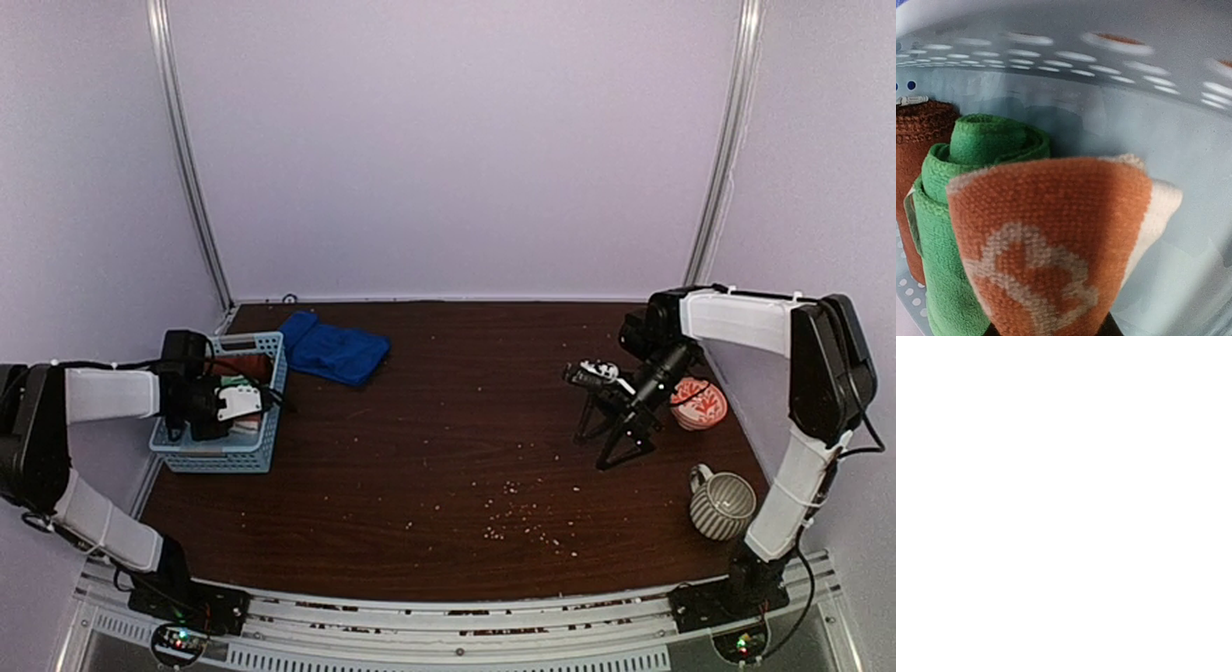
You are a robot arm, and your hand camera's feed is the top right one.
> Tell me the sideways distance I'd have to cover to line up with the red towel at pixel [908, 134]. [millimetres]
83 millimetres to the left.
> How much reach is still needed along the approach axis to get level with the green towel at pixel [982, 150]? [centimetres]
Around 1.9 centimetres.
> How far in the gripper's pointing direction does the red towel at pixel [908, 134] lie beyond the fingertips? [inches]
Around 2.1 inches.
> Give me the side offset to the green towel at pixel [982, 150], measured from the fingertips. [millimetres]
27 millimetres to the left.
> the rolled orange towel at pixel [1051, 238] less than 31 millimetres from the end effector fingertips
No.
